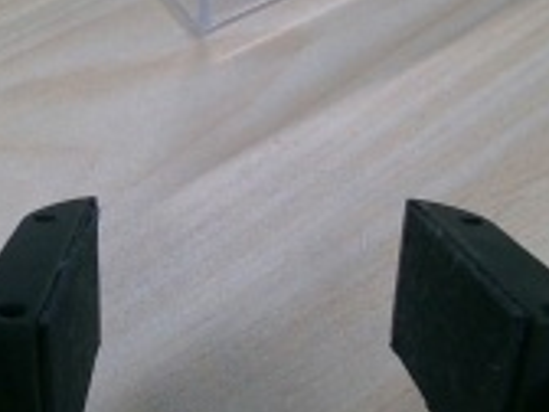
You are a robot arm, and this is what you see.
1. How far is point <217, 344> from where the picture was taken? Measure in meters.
around 0.129m
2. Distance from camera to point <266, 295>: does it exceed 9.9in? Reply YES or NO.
NO
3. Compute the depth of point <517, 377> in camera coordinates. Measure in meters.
around 0.072m
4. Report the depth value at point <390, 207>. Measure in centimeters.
around 14.9cm
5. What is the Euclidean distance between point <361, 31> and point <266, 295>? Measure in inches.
around 2.8in
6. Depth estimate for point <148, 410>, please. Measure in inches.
around 4.8in
